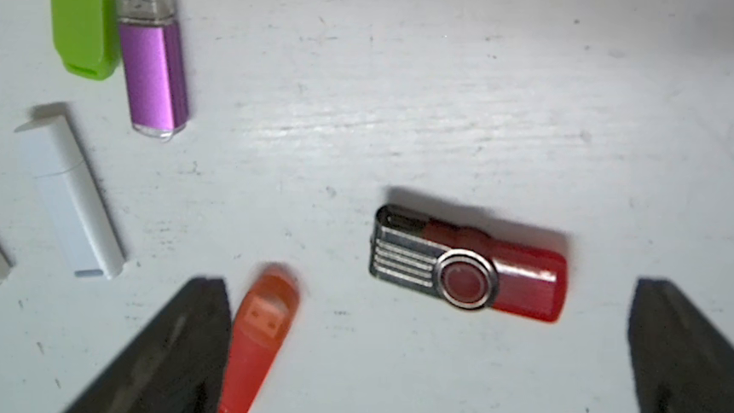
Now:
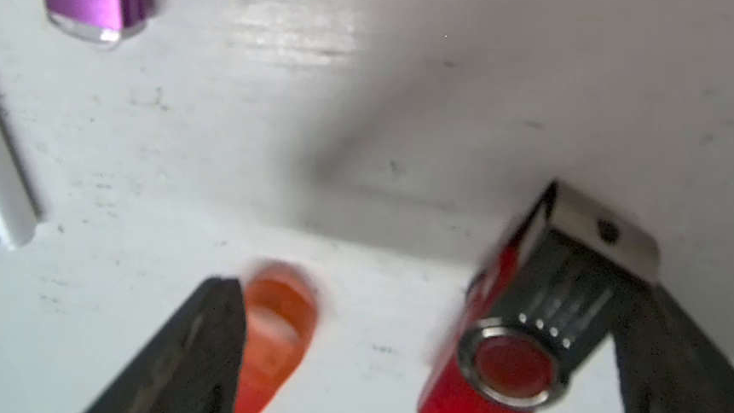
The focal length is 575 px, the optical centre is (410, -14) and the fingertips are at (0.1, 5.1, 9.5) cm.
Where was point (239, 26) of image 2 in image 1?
[237, 120]
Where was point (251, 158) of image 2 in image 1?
[249, 197]
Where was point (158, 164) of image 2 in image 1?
[196, 210]
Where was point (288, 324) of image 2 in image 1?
[282, 303]
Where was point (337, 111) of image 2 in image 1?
[293, 162]
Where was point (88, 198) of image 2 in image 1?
[155, 239]
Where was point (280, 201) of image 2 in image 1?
[268, 223]
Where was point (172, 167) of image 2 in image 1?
[205, 210]
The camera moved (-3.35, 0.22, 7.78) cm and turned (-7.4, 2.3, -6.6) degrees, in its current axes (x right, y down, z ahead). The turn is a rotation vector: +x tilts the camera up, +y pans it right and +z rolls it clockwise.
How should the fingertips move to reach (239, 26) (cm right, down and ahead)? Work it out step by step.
In image 1: (237, 120)
Lens distortion: small
Corrected for the turn = (237, 120) rotated by (7.4, -2.3, 6.6) degrees = (205, 23)
Disparity in x = 205 - 239 = -34 px
Pixels from centre = 205 - 410 = -205 px
Depth = (focal length · move right - pixels from centre · move ahead) / disparity = (575 · (-3.35) - (-205) · 7.78) / (-34) = (-1926.25 - (-1594.9)) / (-34) = -331.35 / (-34) = 9.7 cm
Right of the camera = (x - centre x) · depth / focal length = (239 - 410) · 9.7 / 575 = -2.9 cm
Down from the camera = (y - centre y) · depth / focal length = (26 - (-14)) · 9.7 / 575 = 0.7 cm
Offset = (right, down, depth) - fingertips = (-2.9, 0.7, 9.7) - (0.1, 5.1, 9.5) = (-3.0, -4.4, 0.2) cm
Is that point where the fingertips would close? no
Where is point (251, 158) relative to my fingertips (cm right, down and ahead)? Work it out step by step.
In image 1: (249, 197)
Lens distortion: small, but non-square pixels can throw off triangulation
Depth by eye ≈ 10.4 cm
Right of the camera ≈ -2.9 cm
Down from the camera ≈ 2.9 cm
Offset = (right, down, depth) - fingertips = (-2.9, 2.9, 10.4) - (0.1, 5.1, 9.5) = (-3.0, -2.2, 0.9) cm
Is that point where the fingertips would close? no
